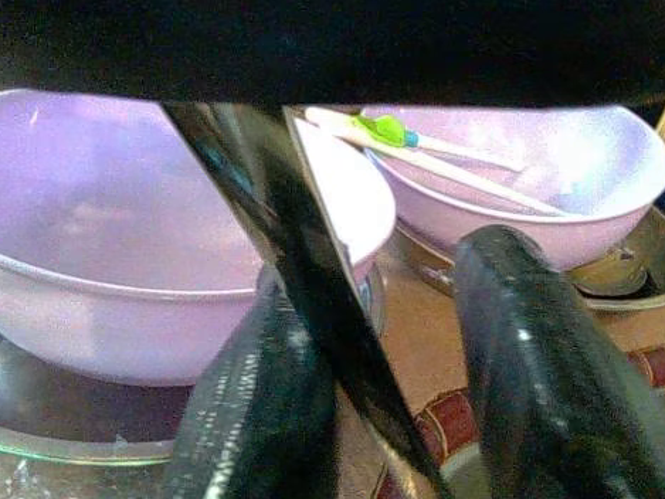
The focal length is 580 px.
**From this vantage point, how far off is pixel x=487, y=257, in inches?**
3in

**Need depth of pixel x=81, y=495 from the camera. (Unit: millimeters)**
161mm

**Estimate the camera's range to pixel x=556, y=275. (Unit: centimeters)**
7cm

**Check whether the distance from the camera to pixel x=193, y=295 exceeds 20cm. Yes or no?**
no

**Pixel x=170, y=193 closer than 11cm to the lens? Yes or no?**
no

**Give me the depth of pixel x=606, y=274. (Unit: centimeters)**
27cm

